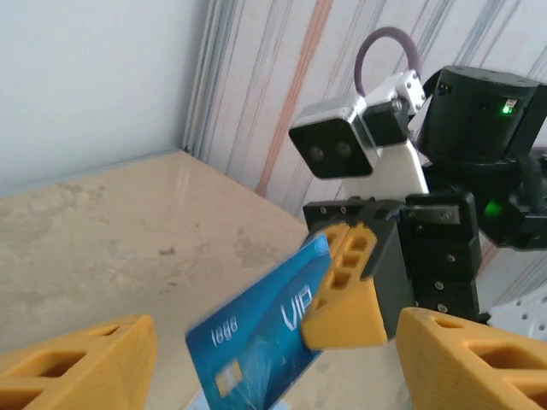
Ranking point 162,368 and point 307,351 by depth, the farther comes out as point 162,368.
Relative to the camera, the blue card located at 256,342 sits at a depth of 5.3 inches.
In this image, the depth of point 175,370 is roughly 16.0 inches.
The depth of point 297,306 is 6.0 inches.
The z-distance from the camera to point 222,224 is 27.1 inches.
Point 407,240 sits 7.5 inches from the camera.
